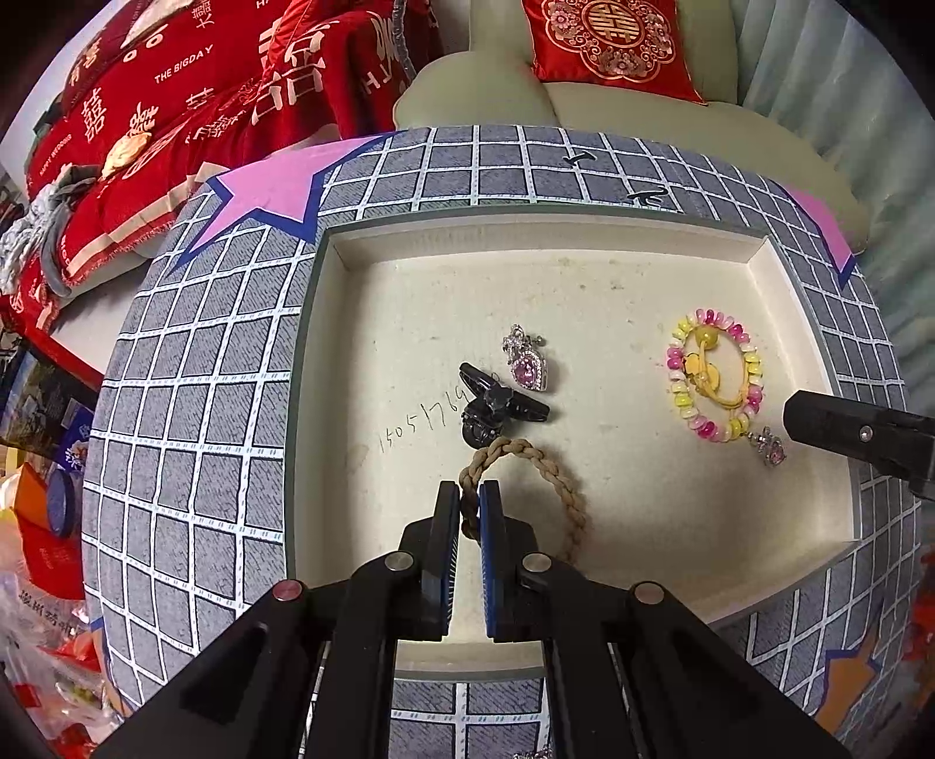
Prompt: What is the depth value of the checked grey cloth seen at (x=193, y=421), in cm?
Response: 17.2 cm.

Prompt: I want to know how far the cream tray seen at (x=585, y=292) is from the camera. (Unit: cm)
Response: 18.5 cm.

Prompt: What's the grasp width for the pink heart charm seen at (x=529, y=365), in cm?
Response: 1.7 cm.

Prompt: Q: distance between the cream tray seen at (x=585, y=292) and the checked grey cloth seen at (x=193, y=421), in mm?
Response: 242 mm.

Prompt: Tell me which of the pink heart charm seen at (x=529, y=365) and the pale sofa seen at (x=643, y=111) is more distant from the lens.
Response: The pale sofa.

